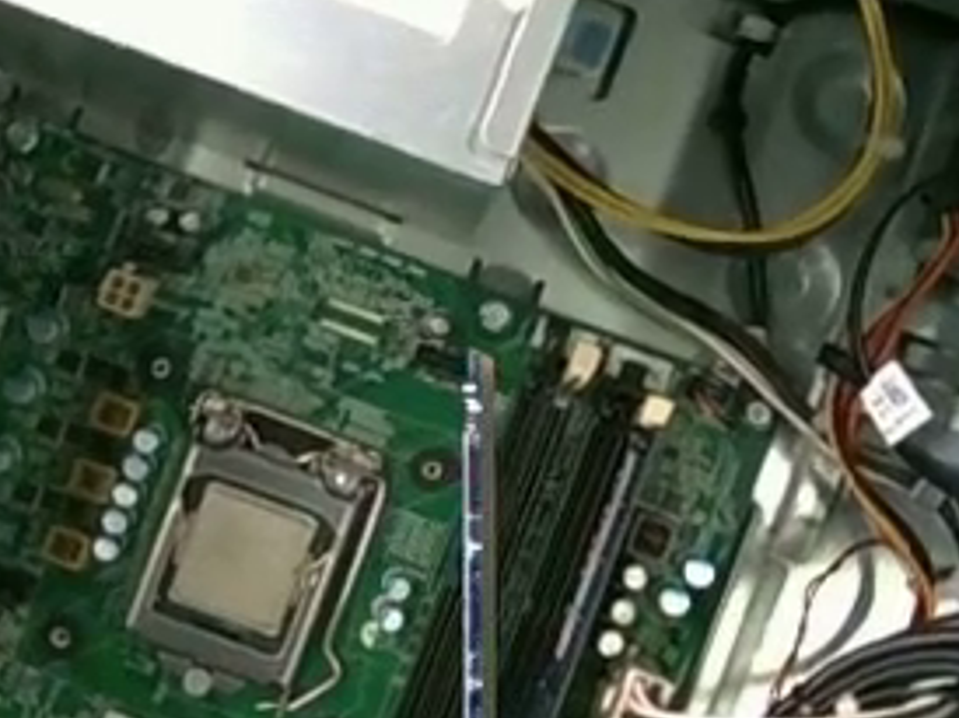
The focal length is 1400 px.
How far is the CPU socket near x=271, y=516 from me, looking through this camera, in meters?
0.354

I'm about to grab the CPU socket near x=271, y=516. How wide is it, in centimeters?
4.9

